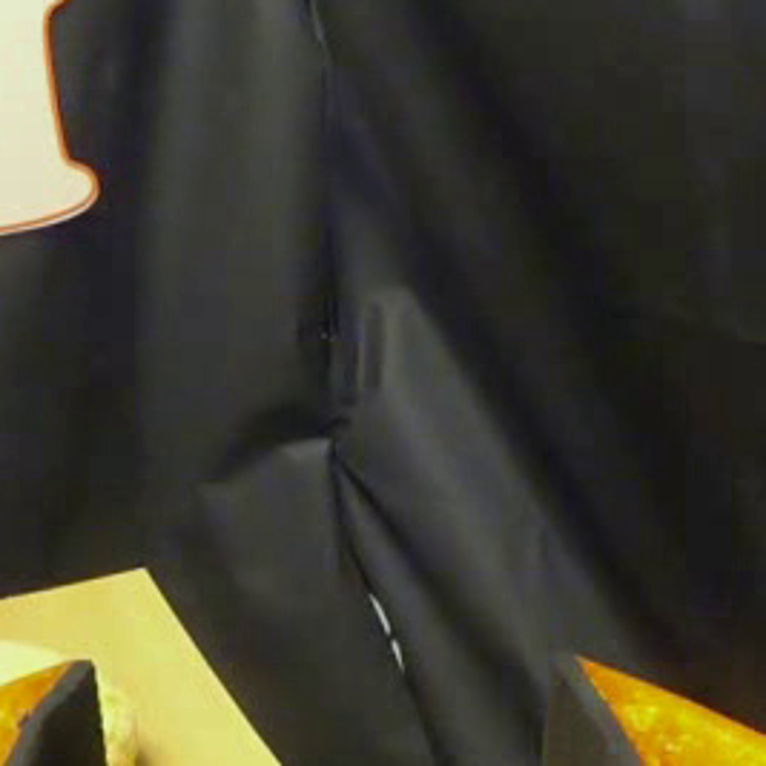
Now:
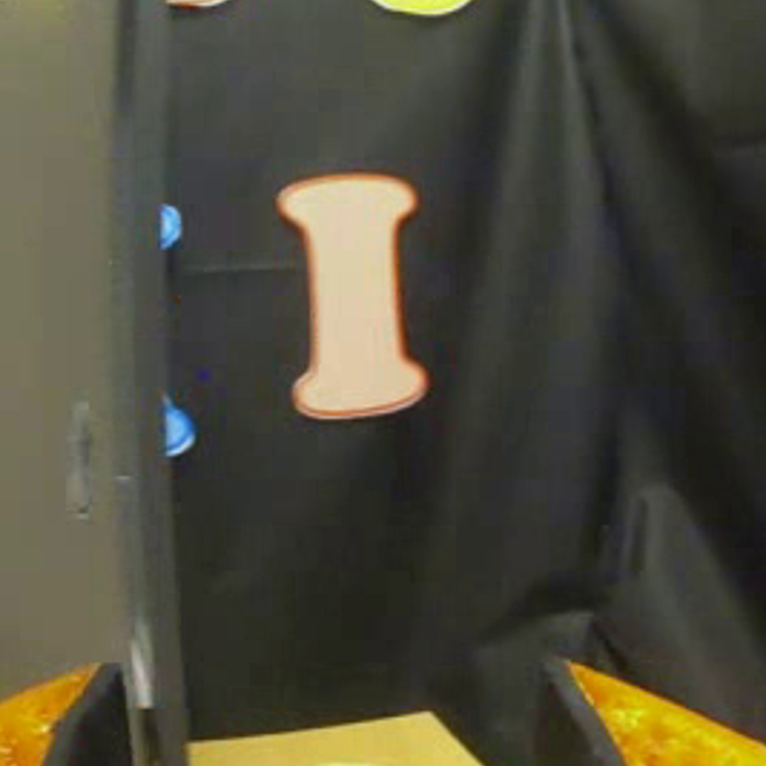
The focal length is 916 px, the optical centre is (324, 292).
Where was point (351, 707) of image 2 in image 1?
[69, 568]
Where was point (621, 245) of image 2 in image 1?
[318, 23]
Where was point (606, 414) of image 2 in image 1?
[318, 213]
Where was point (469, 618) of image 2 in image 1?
[190, 454]
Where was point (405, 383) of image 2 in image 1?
[73, 188]
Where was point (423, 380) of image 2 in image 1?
[94, 184]
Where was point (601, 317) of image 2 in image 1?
[301, 104]
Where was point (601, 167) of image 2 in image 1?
out of view
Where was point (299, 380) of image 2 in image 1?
out of view
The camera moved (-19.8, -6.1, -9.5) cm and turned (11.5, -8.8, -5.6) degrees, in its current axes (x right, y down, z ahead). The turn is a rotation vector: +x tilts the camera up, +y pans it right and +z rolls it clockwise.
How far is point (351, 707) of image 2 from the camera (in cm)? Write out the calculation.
Same point in image 1: (69, 568)
Lens distortion: too large to triangulate
Depth by eye: about 96.5 cm
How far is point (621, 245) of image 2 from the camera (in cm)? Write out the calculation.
Same point in image 1: (318, 23)
Lens distortion: too large to triangulate
Depth by eye: about 108.7 cm
